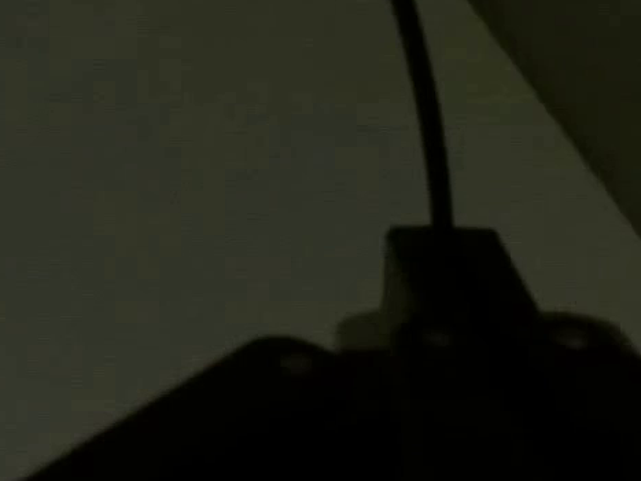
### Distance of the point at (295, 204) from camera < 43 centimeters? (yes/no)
Yes

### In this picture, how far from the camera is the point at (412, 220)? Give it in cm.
About 23.7 centimeters from the camera.

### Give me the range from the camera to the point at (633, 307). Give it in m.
0.256 meters.

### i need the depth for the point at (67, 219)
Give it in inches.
Approximately 9.0 inches.

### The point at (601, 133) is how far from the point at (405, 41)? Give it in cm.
roughly 6.6 centimeters

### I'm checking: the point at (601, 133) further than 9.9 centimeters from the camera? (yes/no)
Yes

